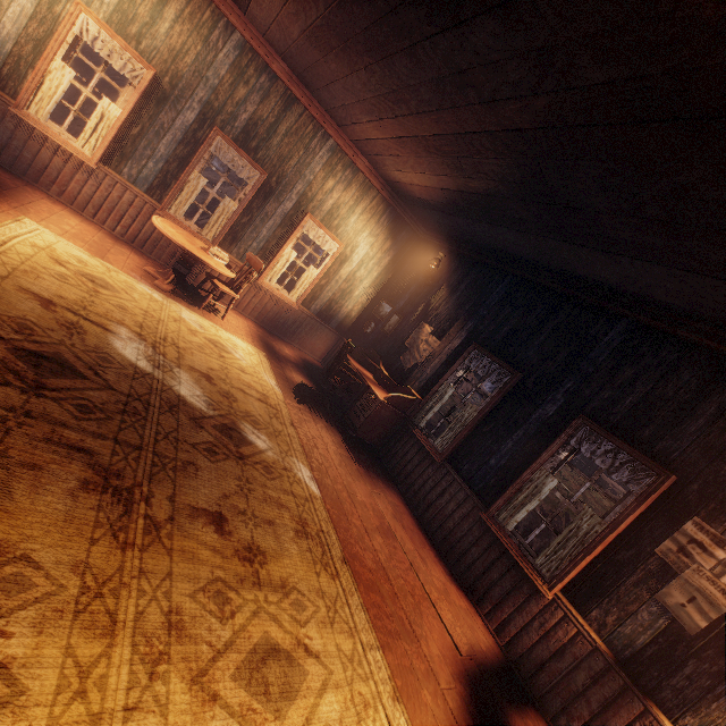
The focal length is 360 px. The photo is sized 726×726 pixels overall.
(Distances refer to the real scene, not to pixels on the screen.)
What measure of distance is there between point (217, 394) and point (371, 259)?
17.4 ft

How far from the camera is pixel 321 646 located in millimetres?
2287

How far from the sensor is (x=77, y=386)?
2648mm

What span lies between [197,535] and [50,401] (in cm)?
131

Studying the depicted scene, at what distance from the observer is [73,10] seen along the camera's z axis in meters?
4.78

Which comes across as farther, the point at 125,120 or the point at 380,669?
the point at 125,120

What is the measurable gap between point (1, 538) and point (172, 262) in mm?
5980

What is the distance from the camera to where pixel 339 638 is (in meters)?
2.43

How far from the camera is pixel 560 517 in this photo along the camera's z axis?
55.2 feet

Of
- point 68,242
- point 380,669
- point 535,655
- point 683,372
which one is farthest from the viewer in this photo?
point 68,242

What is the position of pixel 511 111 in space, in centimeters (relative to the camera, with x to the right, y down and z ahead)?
(131, -222, 321)

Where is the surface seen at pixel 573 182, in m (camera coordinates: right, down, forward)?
(1.98, -1.70, 3.41)

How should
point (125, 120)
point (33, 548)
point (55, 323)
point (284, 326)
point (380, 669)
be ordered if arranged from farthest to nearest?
point (284, 326)
point (125, 120)
point (55, 323)
point (380, 669)
point (33, 548)

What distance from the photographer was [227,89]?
5.83 metres

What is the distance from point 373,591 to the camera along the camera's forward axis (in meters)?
3.14

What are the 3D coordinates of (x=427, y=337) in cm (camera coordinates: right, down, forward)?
(119, -48, 676)

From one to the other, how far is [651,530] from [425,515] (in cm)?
252

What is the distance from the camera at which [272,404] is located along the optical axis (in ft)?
15.6

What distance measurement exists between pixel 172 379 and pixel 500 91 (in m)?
3.97

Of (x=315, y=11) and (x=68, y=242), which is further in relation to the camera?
(x=68, y=242)

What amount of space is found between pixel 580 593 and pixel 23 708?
13.8 feet

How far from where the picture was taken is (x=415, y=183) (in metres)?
6.27

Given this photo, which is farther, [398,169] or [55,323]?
[398,169]
